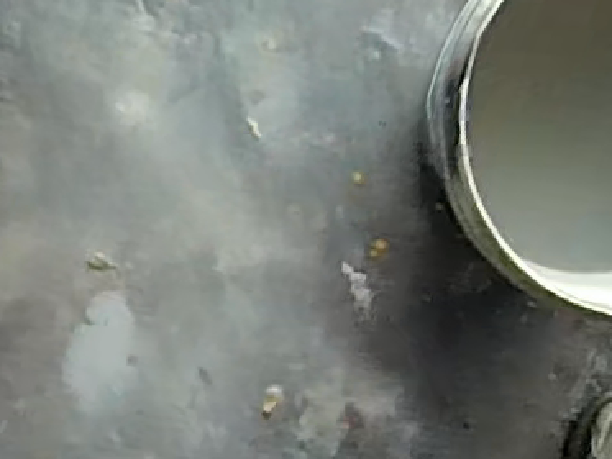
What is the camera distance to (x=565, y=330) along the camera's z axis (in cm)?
108.0

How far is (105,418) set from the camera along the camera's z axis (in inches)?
42.53

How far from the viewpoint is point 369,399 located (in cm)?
108.1

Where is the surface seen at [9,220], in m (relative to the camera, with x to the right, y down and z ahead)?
(-0.326, -0.009, 1.067)

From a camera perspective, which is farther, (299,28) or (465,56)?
(299,28)

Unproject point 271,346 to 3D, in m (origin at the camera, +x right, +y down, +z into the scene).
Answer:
(-0.039, 0.133, 1.073)

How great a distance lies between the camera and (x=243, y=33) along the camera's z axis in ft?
3.391

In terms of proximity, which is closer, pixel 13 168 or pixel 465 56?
pixel 465 56

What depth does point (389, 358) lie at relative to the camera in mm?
1076

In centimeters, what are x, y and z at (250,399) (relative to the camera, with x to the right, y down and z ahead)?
(-6.3, 19.3, 107.3)

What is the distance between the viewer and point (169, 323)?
107.0cm

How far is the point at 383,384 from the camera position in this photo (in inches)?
42.44

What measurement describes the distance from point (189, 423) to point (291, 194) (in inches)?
11.20

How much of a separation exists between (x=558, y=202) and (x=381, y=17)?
283 millimetres

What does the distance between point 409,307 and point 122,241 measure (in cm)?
33.0

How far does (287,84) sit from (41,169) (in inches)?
11.25

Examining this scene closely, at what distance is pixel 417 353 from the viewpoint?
3.532 feet

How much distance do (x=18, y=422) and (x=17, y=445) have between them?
2.6 cm

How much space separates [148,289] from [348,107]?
0.301 meters

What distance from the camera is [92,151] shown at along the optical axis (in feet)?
3.466
